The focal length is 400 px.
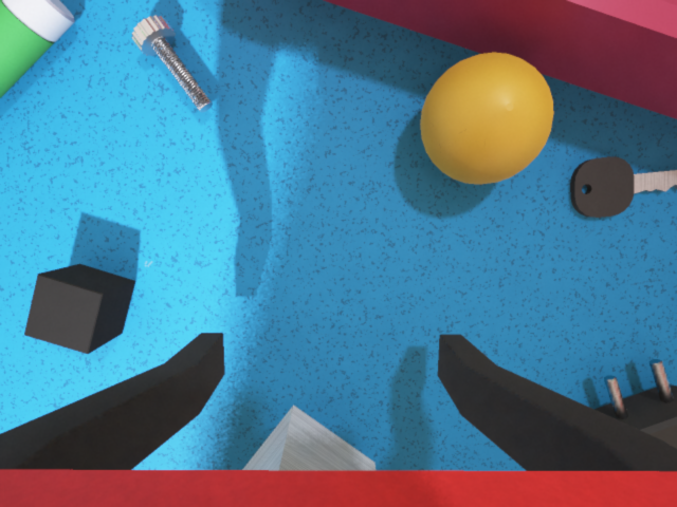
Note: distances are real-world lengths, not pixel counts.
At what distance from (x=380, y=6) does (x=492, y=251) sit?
0.10 meters

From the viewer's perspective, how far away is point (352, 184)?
161 mm

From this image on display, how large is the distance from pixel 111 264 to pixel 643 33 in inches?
7.91

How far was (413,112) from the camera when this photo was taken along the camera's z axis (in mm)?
157

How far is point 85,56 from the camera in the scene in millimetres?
155

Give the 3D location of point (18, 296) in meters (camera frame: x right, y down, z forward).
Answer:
(-0.135, 0.018, 0.167)

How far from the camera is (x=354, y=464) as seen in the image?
165 millimetres

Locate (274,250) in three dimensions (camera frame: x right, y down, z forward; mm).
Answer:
(-27, -1, 165)

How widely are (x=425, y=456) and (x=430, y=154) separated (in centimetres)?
13.1

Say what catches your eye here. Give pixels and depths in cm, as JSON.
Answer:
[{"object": "key", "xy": [613, 186], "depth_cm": 15.8}, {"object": "bolt", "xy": [159, 42], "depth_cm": 14.5}, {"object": "block", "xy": [78, 307], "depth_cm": 14.3}, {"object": "ball", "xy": [487, 118], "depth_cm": 11.7}]

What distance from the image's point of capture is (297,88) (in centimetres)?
15.6

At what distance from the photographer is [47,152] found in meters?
0.16

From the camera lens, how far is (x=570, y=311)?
168 mm

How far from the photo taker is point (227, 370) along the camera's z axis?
0.563ft

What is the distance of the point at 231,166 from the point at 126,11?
7.0 cm
